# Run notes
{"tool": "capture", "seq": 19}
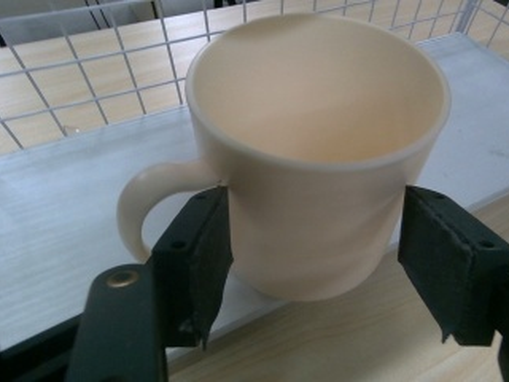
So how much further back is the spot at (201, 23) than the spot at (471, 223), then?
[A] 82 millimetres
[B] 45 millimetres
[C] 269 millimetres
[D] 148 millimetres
C
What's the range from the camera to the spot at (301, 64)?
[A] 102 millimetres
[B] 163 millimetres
B
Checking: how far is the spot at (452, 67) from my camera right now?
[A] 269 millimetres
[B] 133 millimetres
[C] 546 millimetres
A
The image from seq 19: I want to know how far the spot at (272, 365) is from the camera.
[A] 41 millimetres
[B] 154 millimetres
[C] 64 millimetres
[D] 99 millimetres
B
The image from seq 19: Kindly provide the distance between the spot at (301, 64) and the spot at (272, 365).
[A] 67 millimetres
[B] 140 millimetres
B
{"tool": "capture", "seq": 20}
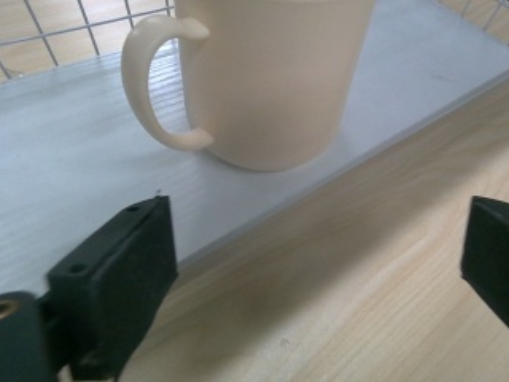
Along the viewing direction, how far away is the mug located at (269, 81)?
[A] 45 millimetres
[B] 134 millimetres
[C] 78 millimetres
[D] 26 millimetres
B
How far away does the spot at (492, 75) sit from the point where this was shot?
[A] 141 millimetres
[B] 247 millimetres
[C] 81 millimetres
B
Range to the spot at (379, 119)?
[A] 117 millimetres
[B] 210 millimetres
B
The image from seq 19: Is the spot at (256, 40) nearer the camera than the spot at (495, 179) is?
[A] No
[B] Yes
B
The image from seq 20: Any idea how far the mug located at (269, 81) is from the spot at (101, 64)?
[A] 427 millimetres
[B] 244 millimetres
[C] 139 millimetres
C
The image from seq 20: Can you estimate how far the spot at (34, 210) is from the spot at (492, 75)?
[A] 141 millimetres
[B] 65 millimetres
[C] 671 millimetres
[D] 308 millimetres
D
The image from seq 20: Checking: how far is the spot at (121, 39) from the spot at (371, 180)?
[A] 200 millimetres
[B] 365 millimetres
A
